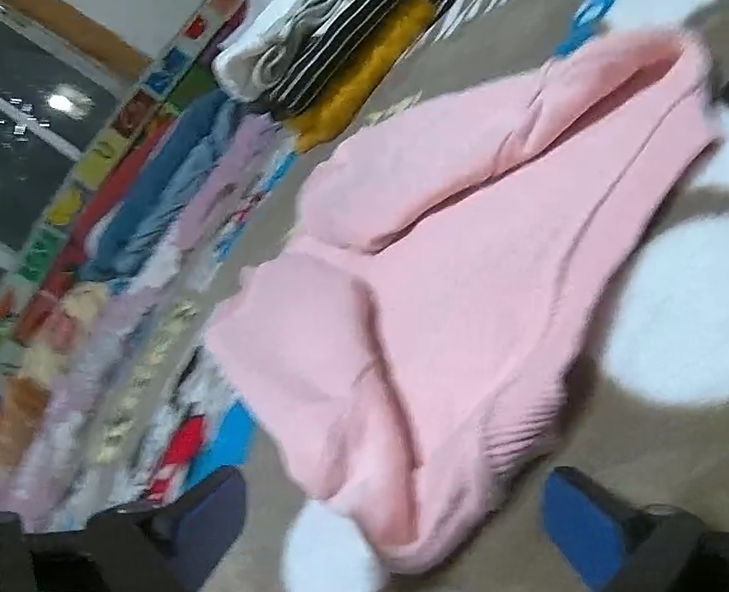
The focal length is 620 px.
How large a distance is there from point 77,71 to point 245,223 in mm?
1353

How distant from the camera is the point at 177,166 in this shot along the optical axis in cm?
138.9

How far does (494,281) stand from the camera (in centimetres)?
20.4

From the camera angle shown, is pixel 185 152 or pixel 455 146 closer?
pixel 455 146

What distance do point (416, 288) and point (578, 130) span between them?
0.294 feet

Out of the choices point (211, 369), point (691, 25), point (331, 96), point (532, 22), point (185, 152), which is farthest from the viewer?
point (185, 152)

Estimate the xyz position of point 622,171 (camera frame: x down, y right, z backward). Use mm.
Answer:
(-40, 80, -179)

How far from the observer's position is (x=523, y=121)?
0.760 feet

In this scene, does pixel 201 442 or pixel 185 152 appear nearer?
pixel 201 442

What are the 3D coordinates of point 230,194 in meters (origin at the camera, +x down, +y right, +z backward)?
(-0.226, -0.298, -1.333)

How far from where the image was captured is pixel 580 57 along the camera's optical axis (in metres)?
0.215

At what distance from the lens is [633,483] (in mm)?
124

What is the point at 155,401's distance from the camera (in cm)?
63.7

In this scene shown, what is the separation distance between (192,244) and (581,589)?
128.6cm

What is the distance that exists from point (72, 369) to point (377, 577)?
1358mm

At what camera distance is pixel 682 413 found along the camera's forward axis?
4.87 inches

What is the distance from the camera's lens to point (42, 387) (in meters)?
1.336

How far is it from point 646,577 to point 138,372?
3.152 feet

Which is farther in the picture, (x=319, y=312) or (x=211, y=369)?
(x=211, y=369)

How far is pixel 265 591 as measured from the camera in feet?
0.680

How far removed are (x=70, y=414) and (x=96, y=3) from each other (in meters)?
1.306

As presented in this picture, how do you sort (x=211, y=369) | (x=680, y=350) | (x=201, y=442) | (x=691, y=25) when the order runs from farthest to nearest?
1. (x=211, y=369)
2. (x=201, y=442)
3. (x=691, y=25)
4. (x=680, y=350)

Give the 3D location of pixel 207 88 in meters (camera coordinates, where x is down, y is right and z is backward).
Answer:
(-0.653, -0.494, -1.810)
